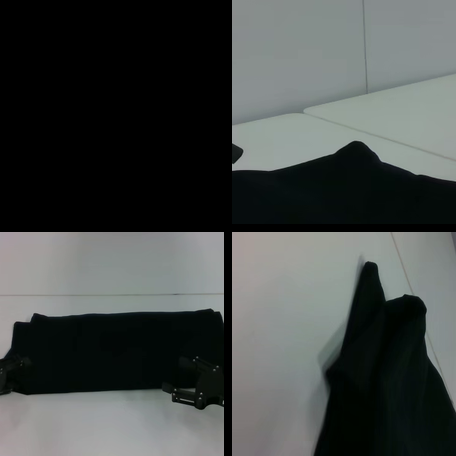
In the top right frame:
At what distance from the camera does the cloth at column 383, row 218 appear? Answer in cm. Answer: 43.4 centimetres.
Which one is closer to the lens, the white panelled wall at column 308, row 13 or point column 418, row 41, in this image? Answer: The white panelled wall at column 308, row 13.
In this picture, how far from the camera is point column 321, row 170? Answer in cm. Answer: 54.9 centimetres.
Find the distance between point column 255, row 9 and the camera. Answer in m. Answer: 0.822 metres.
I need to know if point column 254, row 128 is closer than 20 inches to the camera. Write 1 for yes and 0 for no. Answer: 0
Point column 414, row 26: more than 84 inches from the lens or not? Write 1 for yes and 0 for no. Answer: 0
